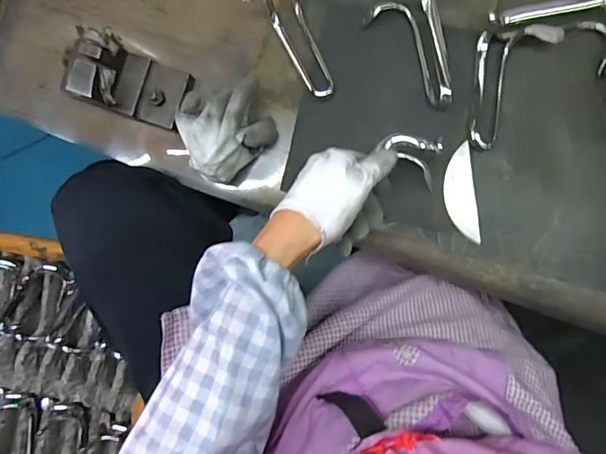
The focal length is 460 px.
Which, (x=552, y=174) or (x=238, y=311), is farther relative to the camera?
(x=552, y=174)

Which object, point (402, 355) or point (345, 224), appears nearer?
point (345, 224)

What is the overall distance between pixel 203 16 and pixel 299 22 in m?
0.107

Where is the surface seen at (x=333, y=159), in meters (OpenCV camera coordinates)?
(0.025, -0.056, 0.377)

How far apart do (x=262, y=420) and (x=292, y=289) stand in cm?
10.7

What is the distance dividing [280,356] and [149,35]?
1.246ft

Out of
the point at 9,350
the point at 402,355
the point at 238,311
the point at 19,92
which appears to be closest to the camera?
the point at 238,311

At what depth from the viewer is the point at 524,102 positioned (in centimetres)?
47.0

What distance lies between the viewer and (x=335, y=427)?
1.378ft

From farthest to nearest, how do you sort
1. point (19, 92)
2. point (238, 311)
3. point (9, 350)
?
1. point (9, 350)
2. point (19, 92)
3. point (238, 311)

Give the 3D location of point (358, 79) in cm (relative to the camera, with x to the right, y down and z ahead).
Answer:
(5.6, -15.0, 46.7)

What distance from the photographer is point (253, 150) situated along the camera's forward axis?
475 mm

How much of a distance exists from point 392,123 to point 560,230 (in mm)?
201

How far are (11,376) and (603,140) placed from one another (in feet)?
2.501

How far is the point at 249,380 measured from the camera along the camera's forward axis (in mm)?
344

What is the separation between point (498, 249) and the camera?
1.539 ft

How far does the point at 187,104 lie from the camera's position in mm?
424

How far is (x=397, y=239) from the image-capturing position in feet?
1.573

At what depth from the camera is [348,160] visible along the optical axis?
1.237 feet

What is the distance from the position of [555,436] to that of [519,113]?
0.323m

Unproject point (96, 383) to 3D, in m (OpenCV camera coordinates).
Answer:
(-0.273, 0.207, 0.607)

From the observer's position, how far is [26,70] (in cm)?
51.5

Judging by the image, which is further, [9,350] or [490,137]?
[9,350]
